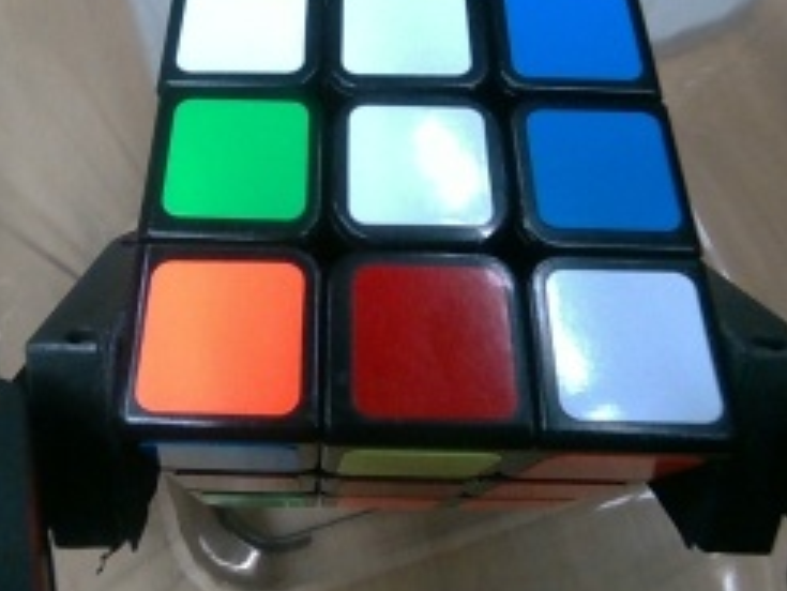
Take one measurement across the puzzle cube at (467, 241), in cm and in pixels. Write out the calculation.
Physical span ≈ 6.0 cm
Edges: (141, 237), (697, 244)
Span in the image = √((697 − 141)² + (244 − 237)²) = 556 px
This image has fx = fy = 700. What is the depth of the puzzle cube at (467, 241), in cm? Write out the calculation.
Depth = focal length × physical span ÷ span in the image = 700 × 6.0 ÷ 556 = 7.6 cm
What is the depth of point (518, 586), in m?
0.207
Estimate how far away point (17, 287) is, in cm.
23.1
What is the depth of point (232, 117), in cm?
8.1
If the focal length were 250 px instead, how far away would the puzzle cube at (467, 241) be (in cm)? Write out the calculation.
Depth = focal length × physical span ÷ span in the image = 250 × 6.0 ÷ 556 = 2.7 cm
